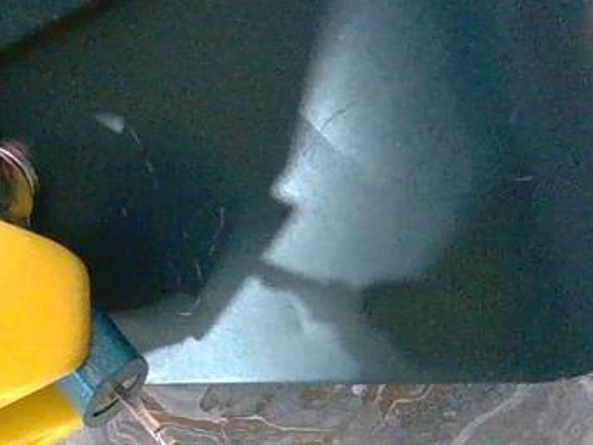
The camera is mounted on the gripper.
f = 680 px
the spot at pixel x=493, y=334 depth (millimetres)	77
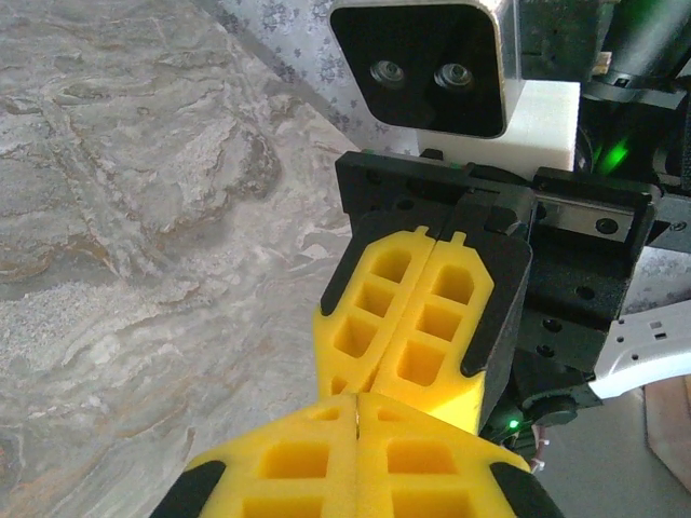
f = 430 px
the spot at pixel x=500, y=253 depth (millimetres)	114
